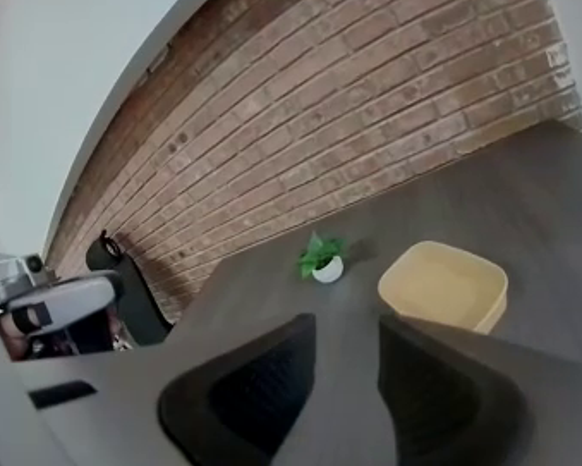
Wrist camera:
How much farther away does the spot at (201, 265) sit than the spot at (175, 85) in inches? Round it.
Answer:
about 19 inches
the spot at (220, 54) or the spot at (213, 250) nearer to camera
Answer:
the spot at (220, 54)
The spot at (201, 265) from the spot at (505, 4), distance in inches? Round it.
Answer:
about 54 inches
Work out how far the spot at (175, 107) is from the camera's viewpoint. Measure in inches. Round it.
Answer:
about 29 inches
